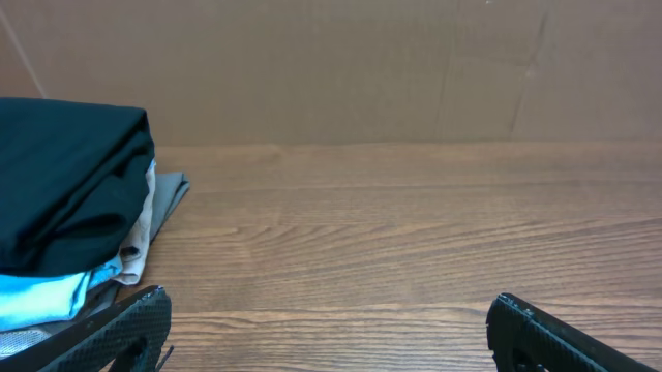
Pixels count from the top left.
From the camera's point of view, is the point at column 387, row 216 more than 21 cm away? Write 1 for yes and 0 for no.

1

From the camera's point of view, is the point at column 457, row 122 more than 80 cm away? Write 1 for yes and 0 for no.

0

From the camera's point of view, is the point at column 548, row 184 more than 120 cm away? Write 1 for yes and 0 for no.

0

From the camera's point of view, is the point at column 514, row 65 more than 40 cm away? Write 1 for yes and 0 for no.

1

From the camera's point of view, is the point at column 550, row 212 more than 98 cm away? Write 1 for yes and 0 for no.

0

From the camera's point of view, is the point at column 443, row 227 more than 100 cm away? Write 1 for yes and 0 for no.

0

